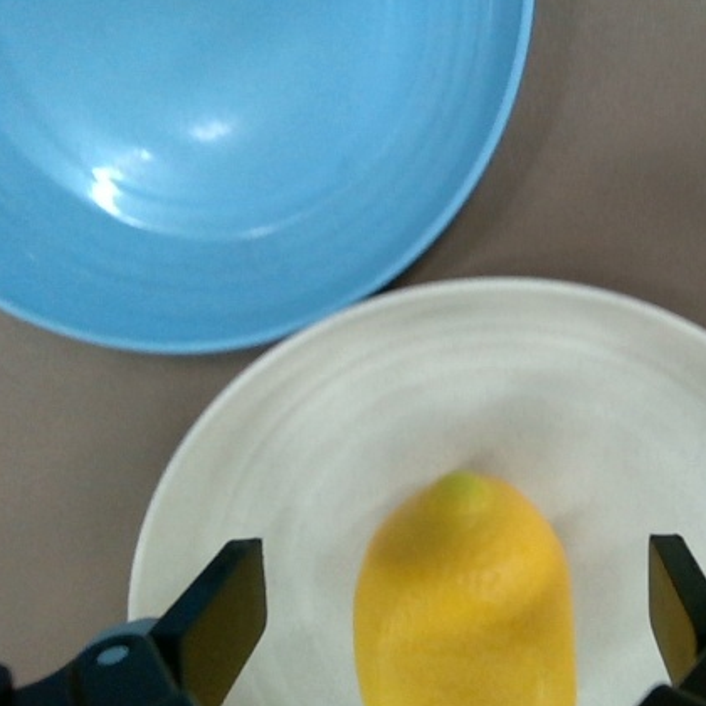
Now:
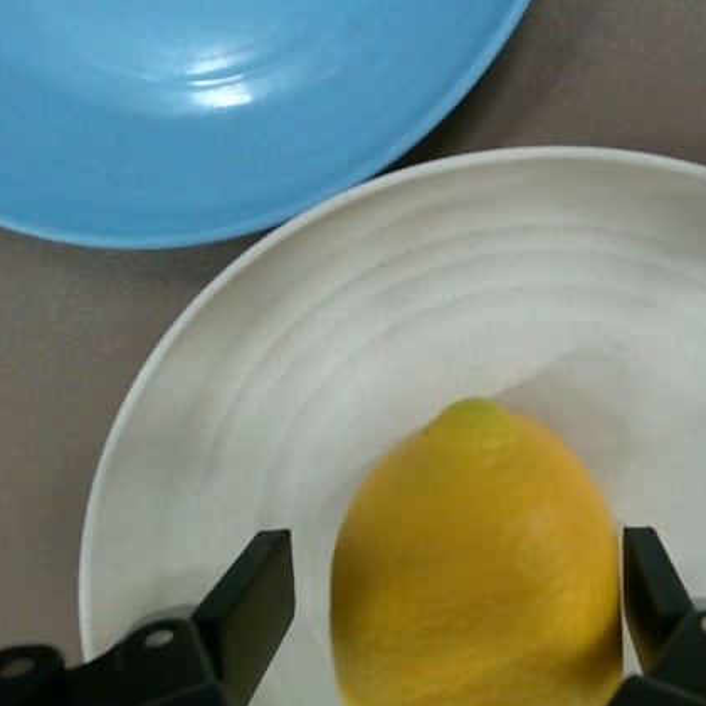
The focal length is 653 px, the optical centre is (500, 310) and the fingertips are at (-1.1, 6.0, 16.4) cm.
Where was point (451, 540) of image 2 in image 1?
[445, 583]
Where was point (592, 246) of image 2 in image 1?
[536, 339]
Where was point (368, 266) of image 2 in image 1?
[359, 357]
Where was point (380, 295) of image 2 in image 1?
[368, 377]
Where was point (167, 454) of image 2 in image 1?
[200, 492]
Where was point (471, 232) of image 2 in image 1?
[442, 331]
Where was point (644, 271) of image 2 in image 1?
[577, 359]
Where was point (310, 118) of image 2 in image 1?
[311, 236]
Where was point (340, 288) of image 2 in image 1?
[336, 373]
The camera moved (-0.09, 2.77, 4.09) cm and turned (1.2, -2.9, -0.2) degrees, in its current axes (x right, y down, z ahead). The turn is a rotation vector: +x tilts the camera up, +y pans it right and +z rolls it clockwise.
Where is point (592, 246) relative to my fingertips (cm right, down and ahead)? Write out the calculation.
Same point in image 1: (536, 339)
Lens distortion: small
Without the rotation = (536, 339) rotated by (-1.2, 2.9, 0.2) degrees = (569, 353)
Shift in y = 353 - 246 = 107 px
Pixels from centre = 353 - 310 = 43 px
Depth = (focal length · move down - pixels from centre · move ahead) / shift = (653 · 2.77 - 43 · 4.09) / 107 = (1808.81 - 175.87) / 107 = 1632.94 / 107 = 15.3 cm
Right of the camera = (x - centre x) · depth / focal length = (592 - 500) · 15.3 / 653 = 2.2 cm
Down from the camera = (y - centre y) · depth / focal length = (246 - 310) · 15.3 / 653 = -1.5 cm
From the fingertips = (right, down, depth) - fingertips = (2.2, -1.5, 15.3) - (-1.1, 6.0, 16.4) = (3.3, -7.5, -1.1) cm
Between the fingers? no
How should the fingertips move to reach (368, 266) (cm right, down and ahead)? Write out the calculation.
Same point in image 1: (359, 357)
Lens distortion: small
Without the rotation = (359, 357) rotated by (-1.2, 2.9, 0.2) degrees = (393, 370)
Shift in y = 370 - 266 = 104 px
Pixels from centre = 370 - 310 = 60 px
Depth = (focal length · move down - pixels from centre · move ahead) / shift = (653 · 2.77 - 60 · 4.09) / 104 = (1808.81 - 245.4) / 104 = 1563.41 / 104 = 15.0 cm
Right of the camera = (x - centre x) · depth / focal length = (368 - 500) · 15.0 / 653 = -3.0 cm
Down from the camera = (y - centre y) · depth / focal length = (266 - 310) · 15.0 / 653 = -1.0 cm
From the fingertips = (right, down, depth) - fingertips = (-3.0, -1.0, 15.0) - (-1.1, 6.0, 16.4) = (-1.9, -7.0, -1.4) cm
Between the fingers? no
